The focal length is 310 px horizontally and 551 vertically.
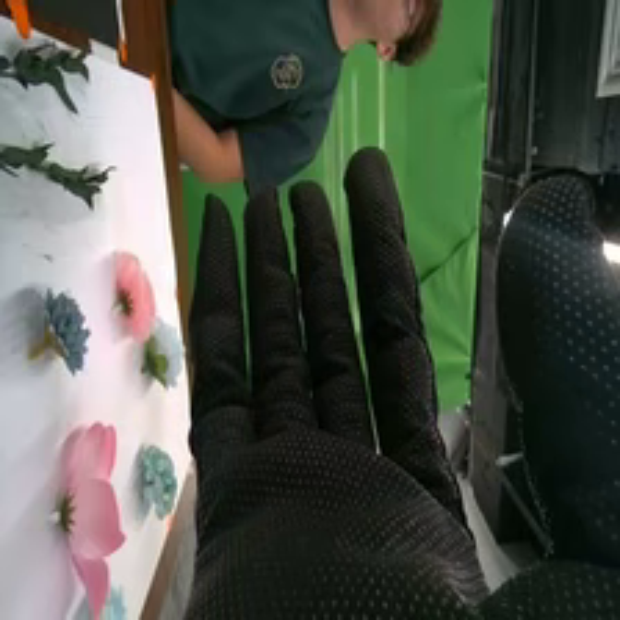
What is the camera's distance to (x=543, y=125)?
1.797m

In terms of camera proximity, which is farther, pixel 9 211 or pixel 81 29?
pixel 81 29

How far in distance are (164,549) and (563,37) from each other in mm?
2215

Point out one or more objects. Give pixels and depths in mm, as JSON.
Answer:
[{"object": "blue-grey blossom", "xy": [65, 330], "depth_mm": 193}, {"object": "large pink flower", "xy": [92, 510], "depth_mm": 204}, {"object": "smaller pink bloom", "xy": [137, 294], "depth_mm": 280}]

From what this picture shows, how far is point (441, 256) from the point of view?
1.327m

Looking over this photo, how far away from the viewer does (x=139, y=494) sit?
30.5cm

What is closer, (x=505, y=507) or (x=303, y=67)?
(x=303, y=67)

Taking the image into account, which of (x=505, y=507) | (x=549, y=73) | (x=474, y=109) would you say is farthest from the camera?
(x=505, y=507)

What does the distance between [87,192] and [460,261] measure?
135.1 cm

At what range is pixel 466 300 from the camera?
1.355 metres

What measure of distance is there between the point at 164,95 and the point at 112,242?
0.171 metres

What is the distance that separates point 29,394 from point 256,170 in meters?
0.611

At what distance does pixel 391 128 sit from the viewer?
4.165 feet

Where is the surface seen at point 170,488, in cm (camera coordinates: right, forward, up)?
(-14.3, 31.2, -10.2)

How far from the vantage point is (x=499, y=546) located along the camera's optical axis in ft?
8.785

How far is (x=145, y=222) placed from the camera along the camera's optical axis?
1.104ft

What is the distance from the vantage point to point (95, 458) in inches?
8.31

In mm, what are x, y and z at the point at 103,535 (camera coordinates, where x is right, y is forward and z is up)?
(-137, 203, -84)
